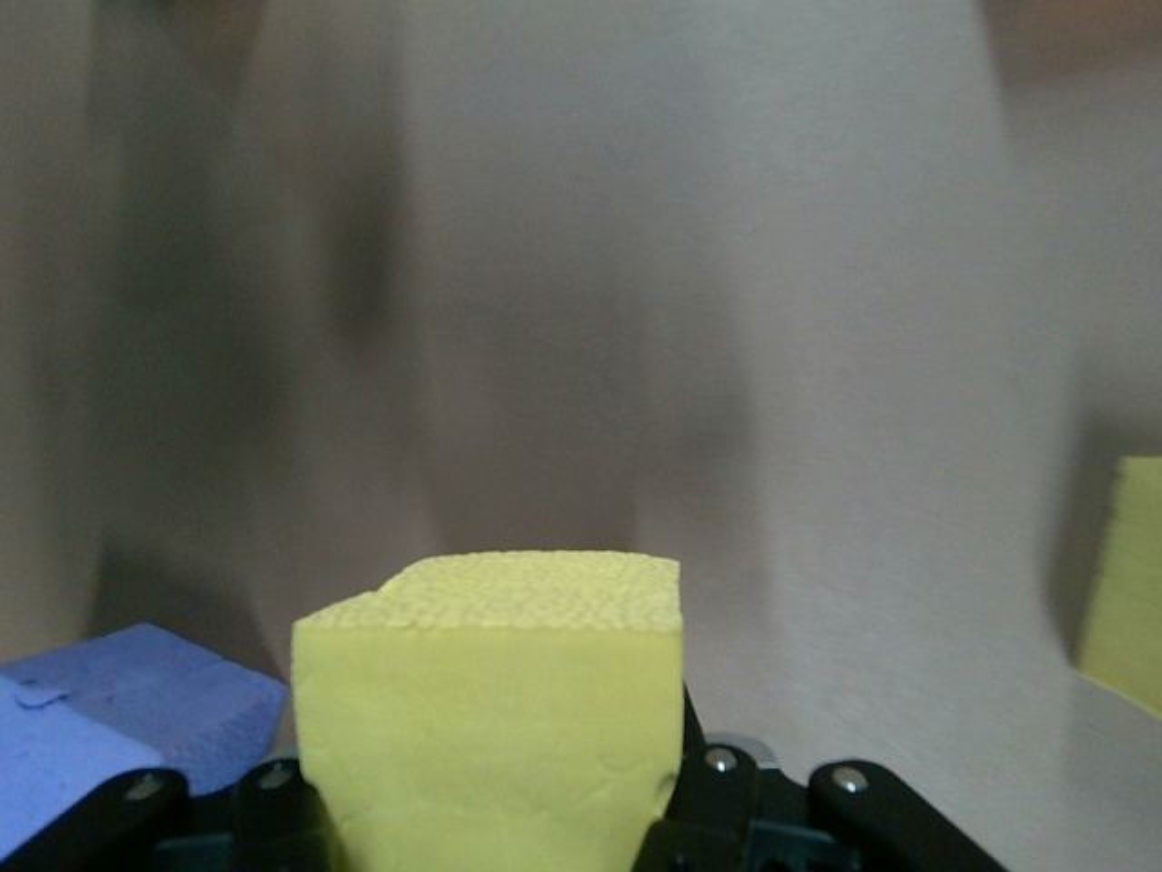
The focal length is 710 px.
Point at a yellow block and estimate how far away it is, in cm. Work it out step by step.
Pixel: (491, 700)
Opposite edges: (296, 712), (681, 712)
Size in the image = 681 − 296 = 385 px
Physical size ≈ 5.6 cm
Distance from the camera = focal length × physical size ÷ size in the image = 710 × 5.6 ÷ 385 = 10.3 cm
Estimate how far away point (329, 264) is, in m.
0.24
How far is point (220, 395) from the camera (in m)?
0.25
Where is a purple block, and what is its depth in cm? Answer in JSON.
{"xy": [135, 698], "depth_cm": 20.3}
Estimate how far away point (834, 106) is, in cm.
21.7
